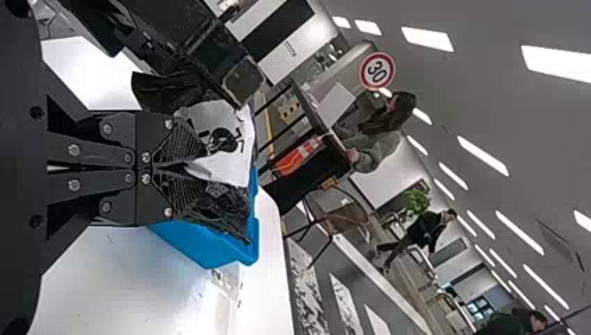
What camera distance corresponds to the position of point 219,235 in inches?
15.77

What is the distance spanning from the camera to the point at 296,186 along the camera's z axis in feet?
7.150

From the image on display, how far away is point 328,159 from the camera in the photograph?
2.115 metres

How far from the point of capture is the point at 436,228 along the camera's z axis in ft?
18.307

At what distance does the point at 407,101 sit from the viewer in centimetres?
211.9

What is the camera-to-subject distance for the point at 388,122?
2166 mm
